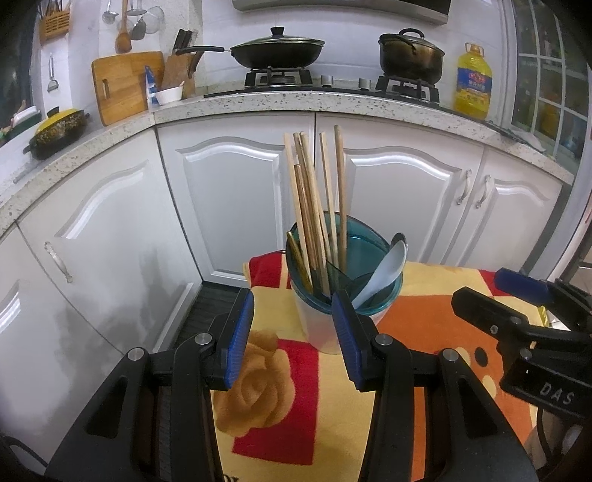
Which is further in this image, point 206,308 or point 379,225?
point 206,308

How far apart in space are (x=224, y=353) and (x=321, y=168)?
0.527 meters

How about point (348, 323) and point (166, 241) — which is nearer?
point (348, 323)

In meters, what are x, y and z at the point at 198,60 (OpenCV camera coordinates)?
(-0.398, -0.750, 0.679)

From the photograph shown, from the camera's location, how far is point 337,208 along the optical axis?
602mm

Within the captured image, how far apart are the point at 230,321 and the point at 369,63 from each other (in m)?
1.095

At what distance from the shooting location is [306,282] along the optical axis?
0.242 metres

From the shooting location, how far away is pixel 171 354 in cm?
6.9

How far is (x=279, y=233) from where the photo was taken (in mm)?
698

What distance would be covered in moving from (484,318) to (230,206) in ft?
2.167

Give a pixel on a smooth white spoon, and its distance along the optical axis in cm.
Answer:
(381, 273), 21.9 cm

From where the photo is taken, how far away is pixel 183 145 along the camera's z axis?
1.799 ft

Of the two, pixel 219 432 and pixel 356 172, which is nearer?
pixel 219 432

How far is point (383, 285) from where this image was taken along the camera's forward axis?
217 millimetres

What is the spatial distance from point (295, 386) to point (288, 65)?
812mm

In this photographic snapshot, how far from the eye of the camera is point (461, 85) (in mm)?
613

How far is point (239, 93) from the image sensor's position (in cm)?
48.4

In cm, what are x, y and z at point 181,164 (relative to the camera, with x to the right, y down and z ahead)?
(-33.1, -22.3, 59.0)
